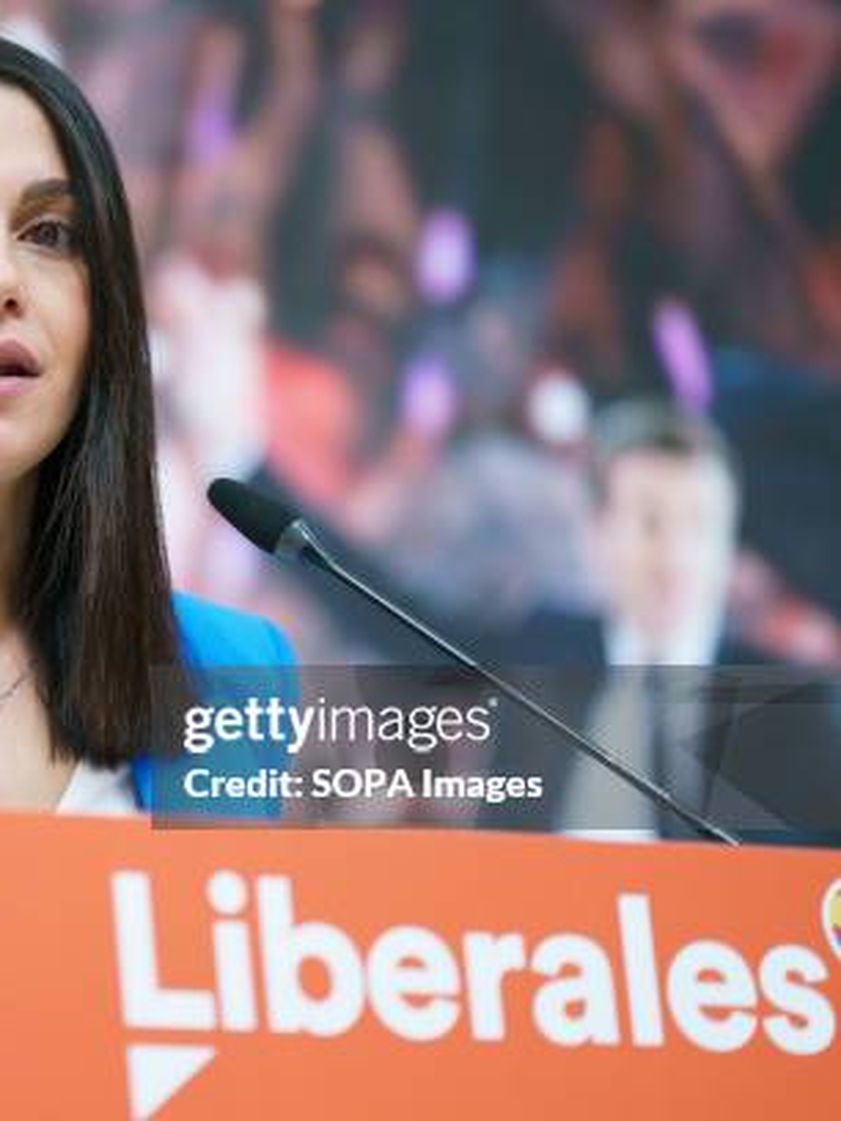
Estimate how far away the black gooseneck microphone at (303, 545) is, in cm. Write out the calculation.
Edge pixels: (208, 484), (741, 839)
Actual size parallel to the image plane ≈ 26.9 cm
Apparent size = √((741 − 208)² + (839 − 484)²) = 640 px
Focal length ≈ 8660 px
Distance = focal length × actual size / apparent size = 8660 × 26.9 / 640 = 364.0 cm
